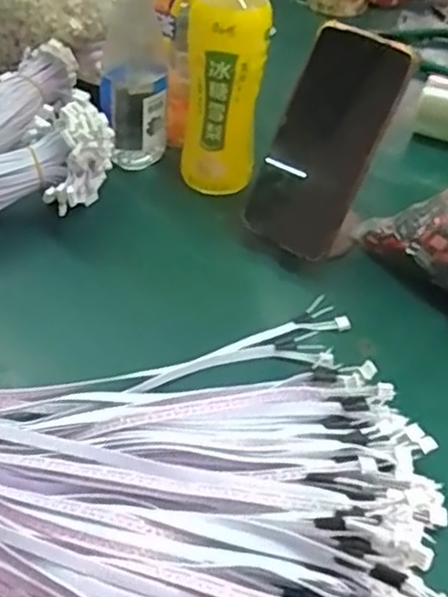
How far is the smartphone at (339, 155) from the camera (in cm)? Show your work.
Opposite edges: (372, 32), (278, 249)
Physical size across the line of sight ≈ 17.6 cm
Apparent size = √((372 − 278)² + (249 − 32)²) = 236 px
Focal length ≈ 670 px
Depth = focal length × physical size / apparent size = 670 × 17.6 / 236 = 50.0 cm
